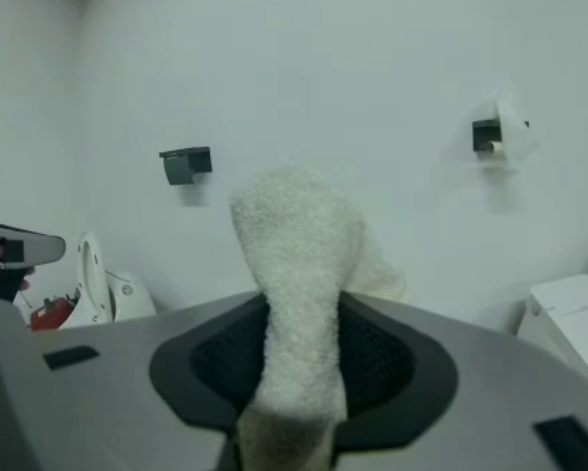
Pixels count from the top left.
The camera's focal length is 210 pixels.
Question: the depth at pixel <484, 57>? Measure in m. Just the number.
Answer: 0.387

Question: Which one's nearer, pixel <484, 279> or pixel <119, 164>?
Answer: pixel <484, 279>

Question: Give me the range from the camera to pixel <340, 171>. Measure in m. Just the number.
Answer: 0.668

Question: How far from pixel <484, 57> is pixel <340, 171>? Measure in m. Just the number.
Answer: 0.658

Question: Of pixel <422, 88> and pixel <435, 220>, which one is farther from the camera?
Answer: pixel <435, 220>

